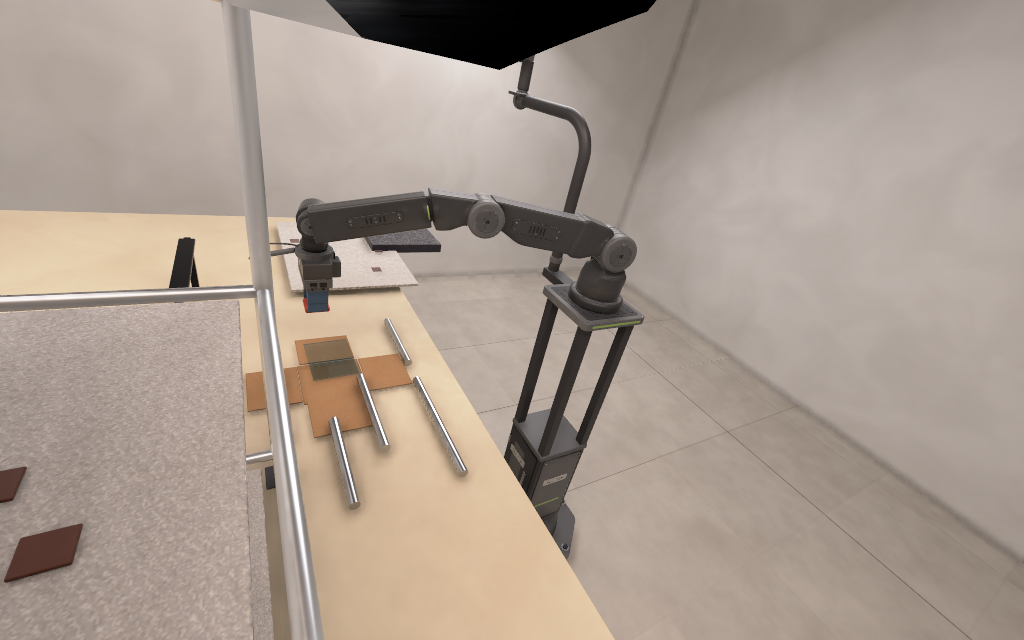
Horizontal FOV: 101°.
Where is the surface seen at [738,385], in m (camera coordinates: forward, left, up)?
(2.618, -1.386, -0.401)

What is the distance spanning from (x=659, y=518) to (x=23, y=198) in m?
2.983

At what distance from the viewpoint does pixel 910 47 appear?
1.993m

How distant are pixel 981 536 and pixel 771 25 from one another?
2.817 metres

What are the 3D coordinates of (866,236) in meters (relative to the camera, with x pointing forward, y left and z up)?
(2.201, -1.824, 0.430)

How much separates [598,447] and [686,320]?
1.652 metres

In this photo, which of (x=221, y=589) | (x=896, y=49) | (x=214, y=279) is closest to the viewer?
(x=221, y=589)

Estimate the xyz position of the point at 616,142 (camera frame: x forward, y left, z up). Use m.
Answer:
(3.188, -0.779, 1.323)

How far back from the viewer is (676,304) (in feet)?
10.628

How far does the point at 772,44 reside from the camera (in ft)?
8.201

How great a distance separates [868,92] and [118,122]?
11.551 feet

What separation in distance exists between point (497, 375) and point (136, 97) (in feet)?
6.641

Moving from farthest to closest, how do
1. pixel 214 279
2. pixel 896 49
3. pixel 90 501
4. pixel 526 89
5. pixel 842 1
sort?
pixel 842 1 > pixel 896 49 > pixel 526 89 > pixel 214 279 > pixel 90 501

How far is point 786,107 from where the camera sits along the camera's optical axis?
2466 mm

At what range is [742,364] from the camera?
2835 mm

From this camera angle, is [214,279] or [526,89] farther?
[526,89]

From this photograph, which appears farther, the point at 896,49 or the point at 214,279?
the point at 896,49

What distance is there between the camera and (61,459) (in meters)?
0.283

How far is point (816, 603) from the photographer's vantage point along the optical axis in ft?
4.866

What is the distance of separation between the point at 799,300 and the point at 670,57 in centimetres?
190.2

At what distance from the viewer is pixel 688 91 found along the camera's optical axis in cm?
299.1

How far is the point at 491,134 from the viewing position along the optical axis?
269.5cm

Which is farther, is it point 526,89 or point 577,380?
point 577,380
